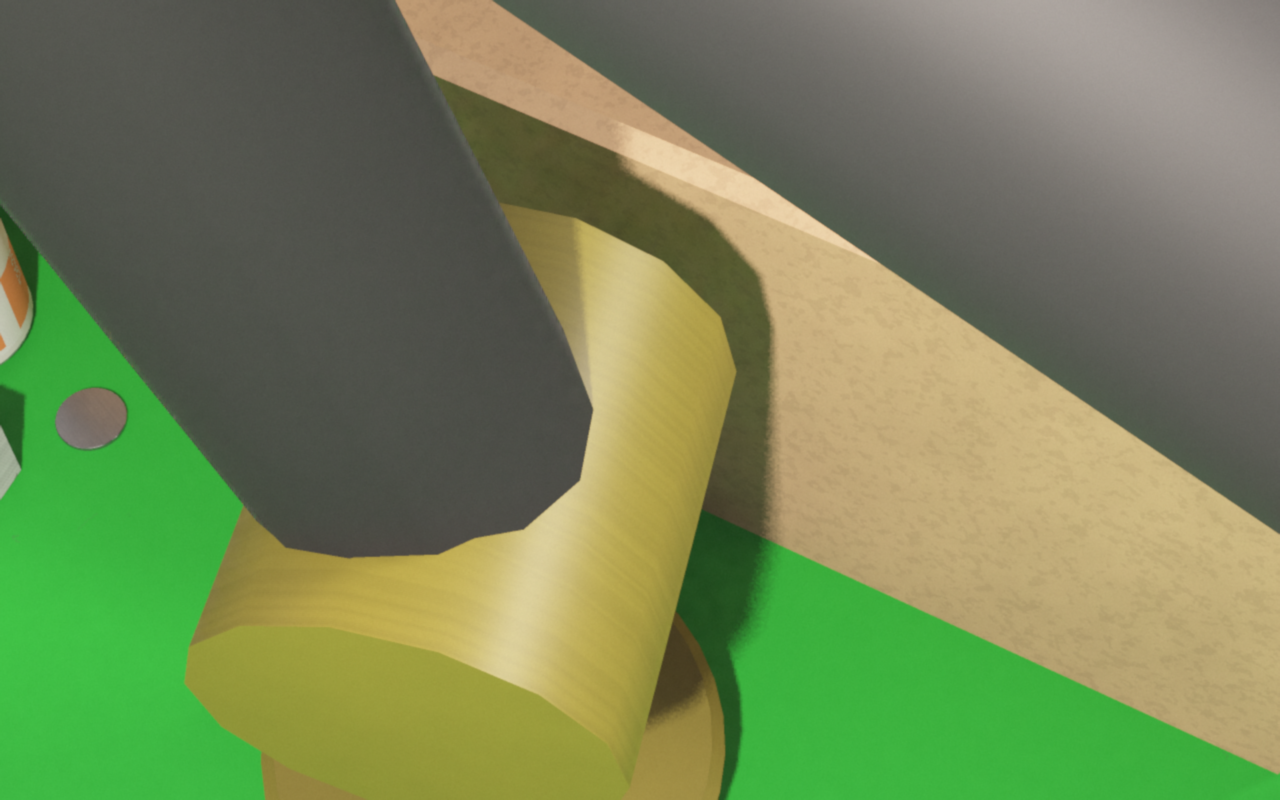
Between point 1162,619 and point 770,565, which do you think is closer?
point 1162,619

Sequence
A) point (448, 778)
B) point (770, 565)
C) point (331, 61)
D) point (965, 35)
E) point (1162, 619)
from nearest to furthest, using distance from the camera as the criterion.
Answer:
1. point (965, 35)
2. point (331, 61)
3. point (448, 778)
4. point (1162, 619)
5. point (770, 565)

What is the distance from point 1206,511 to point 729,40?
1.264 ft

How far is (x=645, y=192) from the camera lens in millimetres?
561

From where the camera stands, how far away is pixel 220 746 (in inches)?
25.36

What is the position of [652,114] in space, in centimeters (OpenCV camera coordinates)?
(0.5, -10.6, 77.2)

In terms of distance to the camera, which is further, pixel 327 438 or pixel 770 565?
pixel 770 565

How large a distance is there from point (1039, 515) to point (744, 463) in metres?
0.10

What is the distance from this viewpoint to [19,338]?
2.330 feet

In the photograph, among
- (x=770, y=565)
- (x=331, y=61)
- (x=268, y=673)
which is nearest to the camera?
(x=331, y=61)

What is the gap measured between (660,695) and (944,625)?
0.350 feet

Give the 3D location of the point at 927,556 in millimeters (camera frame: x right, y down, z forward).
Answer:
(89, 48, 644)

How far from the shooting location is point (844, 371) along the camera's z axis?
58.4cm

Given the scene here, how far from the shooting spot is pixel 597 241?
0.48 meters

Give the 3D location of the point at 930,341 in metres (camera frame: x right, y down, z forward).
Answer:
(0.077, -0.015, 0.553)

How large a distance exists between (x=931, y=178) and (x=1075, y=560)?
0.42 metres

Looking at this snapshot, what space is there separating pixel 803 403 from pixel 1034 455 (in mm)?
72

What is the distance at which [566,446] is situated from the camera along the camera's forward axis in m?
0.45

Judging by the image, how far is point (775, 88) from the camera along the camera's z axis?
0.667ft

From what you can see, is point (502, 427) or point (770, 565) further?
point (770, 565)

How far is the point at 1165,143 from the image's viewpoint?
19.1 centimetres

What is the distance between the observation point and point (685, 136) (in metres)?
0.77

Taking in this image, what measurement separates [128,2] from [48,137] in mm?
30
